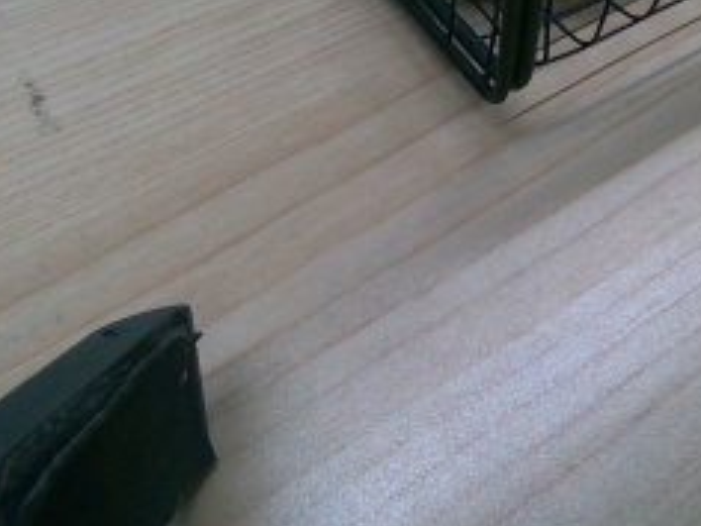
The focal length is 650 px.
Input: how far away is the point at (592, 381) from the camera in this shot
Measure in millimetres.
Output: 95 millimetres.
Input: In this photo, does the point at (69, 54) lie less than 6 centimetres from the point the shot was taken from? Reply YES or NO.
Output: NO.
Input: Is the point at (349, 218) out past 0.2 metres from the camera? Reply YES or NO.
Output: NO.
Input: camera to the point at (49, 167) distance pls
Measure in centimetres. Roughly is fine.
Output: 13 centimetres.
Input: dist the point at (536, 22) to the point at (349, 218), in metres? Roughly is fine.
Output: 0.04 metres.
